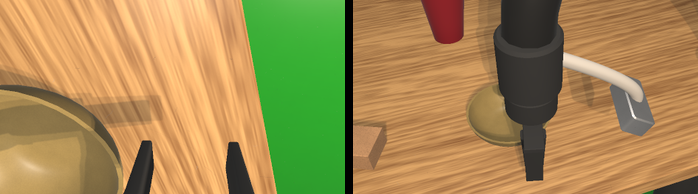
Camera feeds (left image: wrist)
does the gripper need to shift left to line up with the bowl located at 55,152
Yes
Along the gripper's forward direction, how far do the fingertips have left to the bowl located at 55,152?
0.041 m
